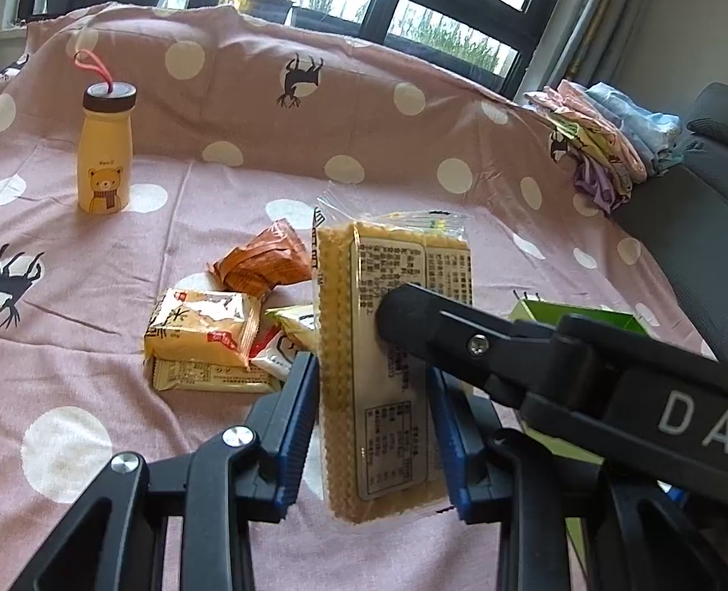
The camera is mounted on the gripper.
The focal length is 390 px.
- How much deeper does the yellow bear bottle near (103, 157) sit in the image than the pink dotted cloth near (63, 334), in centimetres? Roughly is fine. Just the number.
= 9
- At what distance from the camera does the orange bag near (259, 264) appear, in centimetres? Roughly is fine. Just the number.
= 32
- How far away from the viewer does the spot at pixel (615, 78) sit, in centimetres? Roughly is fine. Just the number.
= 115
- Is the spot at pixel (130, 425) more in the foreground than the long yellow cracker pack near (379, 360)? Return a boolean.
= False
